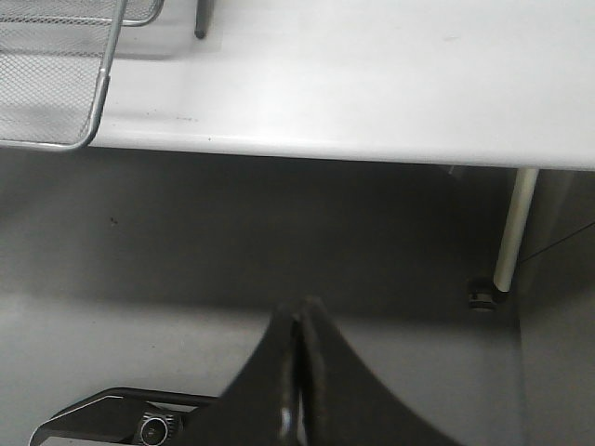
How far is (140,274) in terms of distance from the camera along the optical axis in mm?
1120

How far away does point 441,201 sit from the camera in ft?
3.76

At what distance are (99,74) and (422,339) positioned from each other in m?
0.93

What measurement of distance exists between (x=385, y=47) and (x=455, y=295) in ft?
2.54

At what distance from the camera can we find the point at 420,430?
0.06m

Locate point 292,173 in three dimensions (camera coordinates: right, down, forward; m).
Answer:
(-0.006, -0.101, 1.185)

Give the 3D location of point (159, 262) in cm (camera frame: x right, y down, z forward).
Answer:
(-33.2, 12.3, 112.7)

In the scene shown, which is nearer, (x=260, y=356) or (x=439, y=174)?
(x=260, y=356)

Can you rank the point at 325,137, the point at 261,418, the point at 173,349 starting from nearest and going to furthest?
the point at 261,418
the point at 325,137
the point at 173,349

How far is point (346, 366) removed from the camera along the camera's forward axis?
81 mm

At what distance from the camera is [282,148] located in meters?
0.42

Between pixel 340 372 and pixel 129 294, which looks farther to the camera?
pixel 129 294

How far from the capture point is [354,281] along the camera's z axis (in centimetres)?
109.2

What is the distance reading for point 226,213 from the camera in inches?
45.61

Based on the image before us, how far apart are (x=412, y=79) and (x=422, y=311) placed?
748 mm

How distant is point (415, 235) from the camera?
1.12 m

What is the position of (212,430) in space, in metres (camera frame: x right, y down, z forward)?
(-0.011, 0.030, 0.063)

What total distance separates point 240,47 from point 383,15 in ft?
0.48

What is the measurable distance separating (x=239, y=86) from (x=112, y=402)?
0.78 meters

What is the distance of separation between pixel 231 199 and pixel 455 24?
2.626 feet

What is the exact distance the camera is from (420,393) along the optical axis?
1.01m

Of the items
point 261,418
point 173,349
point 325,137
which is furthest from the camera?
point 173,349

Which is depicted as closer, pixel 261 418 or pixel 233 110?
pixel 261 418
